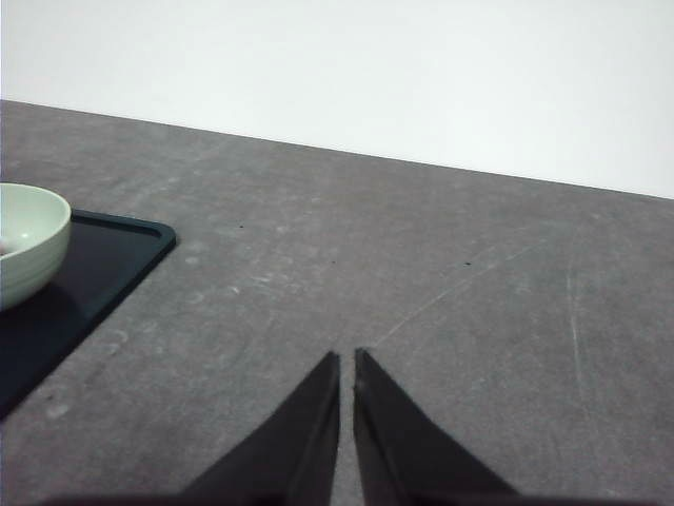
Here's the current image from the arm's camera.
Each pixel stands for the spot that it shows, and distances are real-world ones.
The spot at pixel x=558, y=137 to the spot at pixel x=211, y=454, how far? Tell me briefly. About 62.6 cm apart.
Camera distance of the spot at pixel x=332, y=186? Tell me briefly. I'd estimate 59.7 cm.
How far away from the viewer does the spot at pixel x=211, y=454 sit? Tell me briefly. The camera is 25.1 cm from the spot at pixel x=211, y=454.
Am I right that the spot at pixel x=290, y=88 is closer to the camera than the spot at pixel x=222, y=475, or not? No
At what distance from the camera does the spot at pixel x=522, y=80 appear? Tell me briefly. Roughly 64.8 cm from the viewpoint.
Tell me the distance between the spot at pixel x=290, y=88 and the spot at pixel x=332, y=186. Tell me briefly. 19.2 cm
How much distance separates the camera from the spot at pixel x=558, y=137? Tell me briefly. Maybe 67.7 cm.
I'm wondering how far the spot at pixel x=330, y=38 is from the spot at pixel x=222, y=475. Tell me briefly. I get 66.6 cm.
